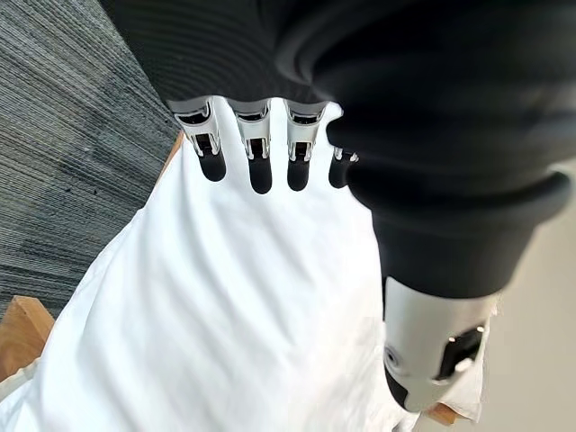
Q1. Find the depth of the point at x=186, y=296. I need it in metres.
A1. 0.281 m

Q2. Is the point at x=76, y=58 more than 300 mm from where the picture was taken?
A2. yep

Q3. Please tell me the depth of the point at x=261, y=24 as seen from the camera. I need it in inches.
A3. 2.4 in

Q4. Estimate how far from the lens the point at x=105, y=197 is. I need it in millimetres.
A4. 626 mm

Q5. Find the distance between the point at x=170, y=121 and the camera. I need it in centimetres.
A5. 69.4 cm

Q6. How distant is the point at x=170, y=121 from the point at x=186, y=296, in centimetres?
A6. 56.8 cm

